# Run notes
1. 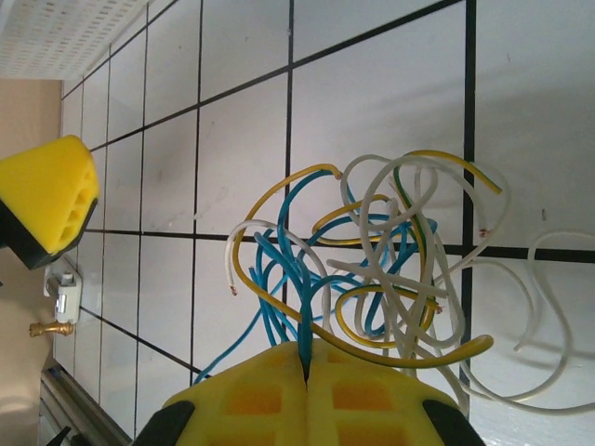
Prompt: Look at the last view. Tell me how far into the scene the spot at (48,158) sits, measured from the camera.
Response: About 19 centimeters

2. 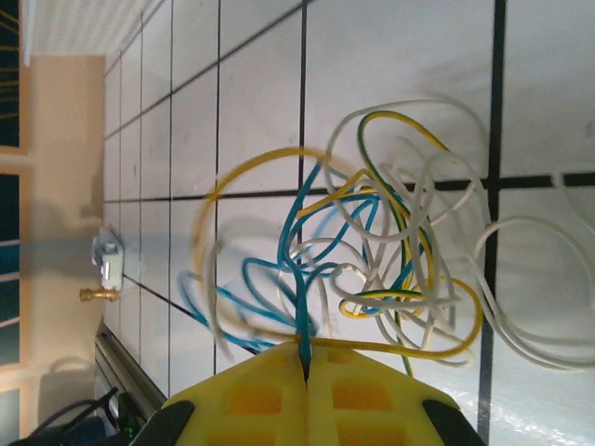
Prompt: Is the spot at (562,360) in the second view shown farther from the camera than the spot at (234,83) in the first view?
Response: Nope

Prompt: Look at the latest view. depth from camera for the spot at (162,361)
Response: About 38 centimeters

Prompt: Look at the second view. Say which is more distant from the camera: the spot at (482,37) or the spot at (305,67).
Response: The spot at (305,67)

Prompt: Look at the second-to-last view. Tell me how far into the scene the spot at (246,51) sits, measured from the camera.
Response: About 24 centimeters

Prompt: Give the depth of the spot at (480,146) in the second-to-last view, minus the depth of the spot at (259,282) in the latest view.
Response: -9 centimeters

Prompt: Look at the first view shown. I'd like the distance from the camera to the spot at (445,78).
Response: About 15 centimeters

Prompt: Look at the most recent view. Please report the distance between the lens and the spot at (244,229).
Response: About 24 centimeters

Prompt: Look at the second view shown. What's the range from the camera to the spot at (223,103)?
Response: About 26 centimeters

